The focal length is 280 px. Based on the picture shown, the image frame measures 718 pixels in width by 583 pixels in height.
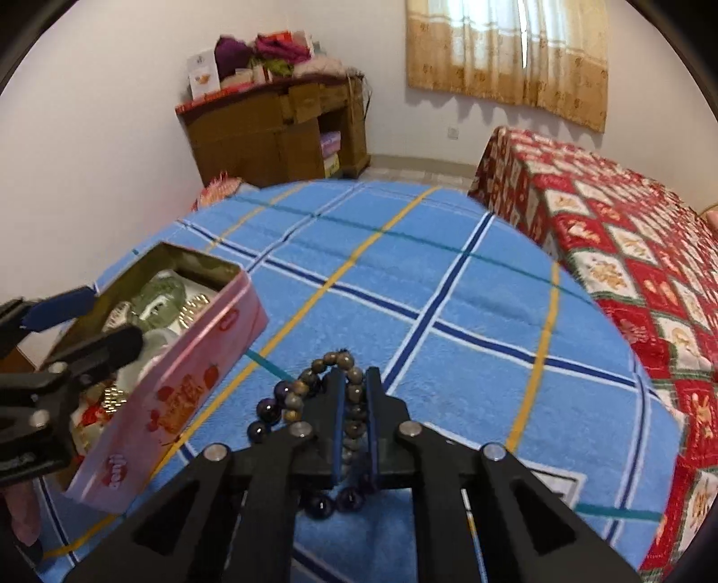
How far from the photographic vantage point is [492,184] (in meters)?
0.936

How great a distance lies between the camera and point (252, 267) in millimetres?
235

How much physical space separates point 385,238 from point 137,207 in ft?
4.025

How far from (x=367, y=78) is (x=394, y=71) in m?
0.206

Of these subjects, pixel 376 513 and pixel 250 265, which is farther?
pixel 250 265

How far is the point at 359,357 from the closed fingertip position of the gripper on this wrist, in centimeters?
3.6

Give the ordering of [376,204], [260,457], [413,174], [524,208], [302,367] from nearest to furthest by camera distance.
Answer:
[260,457], [302,367], [376,204], [524,208], [413,174]

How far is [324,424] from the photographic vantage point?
0.270 ft

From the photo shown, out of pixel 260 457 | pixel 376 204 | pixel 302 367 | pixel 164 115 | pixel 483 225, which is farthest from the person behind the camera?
pixel 164 115

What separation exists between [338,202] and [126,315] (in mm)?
254

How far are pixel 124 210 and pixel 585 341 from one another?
1.387 m

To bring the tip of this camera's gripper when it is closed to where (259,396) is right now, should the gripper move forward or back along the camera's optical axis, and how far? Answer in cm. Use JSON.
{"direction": "forward", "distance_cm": 2.4}

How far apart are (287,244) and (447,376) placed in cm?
18.2

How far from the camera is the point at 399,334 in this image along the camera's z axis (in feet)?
0.556

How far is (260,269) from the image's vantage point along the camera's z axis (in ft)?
0.760

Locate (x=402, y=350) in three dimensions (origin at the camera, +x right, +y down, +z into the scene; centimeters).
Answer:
(3.1, 2.7, 16.2)

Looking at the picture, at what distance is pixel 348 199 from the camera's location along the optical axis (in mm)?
296

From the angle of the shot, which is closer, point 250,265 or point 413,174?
point 250,265

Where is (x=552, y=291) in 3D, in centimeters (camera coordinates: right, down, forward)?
(15.1, -1.1, 16.6)

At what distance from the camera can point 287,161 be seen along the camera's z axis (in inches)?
40.66

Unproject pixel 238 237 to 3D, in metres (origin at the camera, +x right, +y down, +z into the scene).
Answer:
(-0.120, -0.074, 0.272)

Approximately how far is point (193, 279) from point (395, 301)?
18.1cm

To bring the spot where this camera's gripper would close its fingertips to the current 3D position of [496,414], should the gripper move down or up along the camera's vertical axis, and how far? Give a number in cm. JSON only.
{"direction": "down", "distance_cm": 2.1}

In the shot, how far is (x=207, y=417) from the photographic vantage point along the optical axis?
0.144 m

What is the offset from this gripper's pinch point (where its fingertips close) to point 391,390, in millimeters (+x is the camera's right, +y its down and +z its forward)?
(22, 11, 19)

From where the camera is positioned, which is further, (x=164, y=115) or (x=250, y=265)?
(x=164, y=115)

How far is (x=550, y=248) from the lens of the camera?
32.3 centimetres
